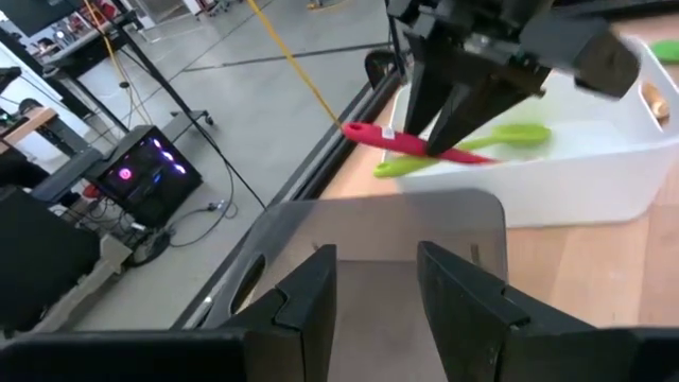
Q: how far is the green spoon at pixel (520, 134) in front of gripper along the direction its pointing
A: Estimated 225 millimeters.
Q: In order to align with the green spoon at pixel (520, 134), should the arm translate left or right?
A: It's right for the green spoon at pixel (520, 134).
